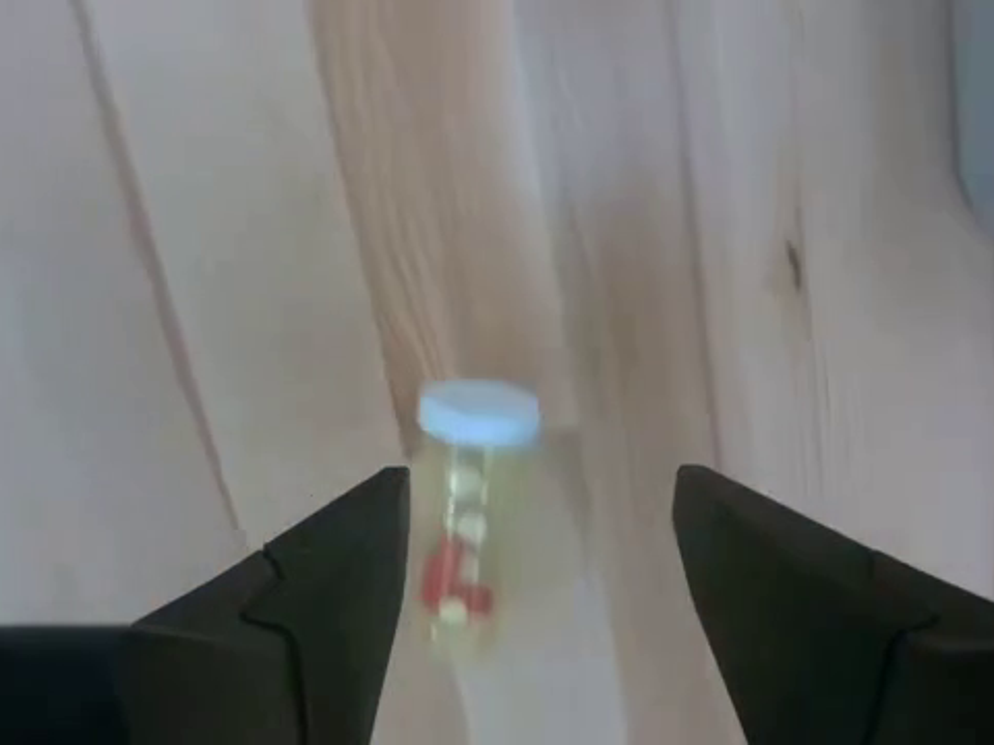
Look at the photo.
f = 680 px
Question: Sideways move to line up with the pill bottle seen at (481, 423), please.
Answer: left by 0.4 inches

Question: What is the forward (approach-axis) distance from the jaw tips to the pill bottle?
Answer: about 1.7 inches

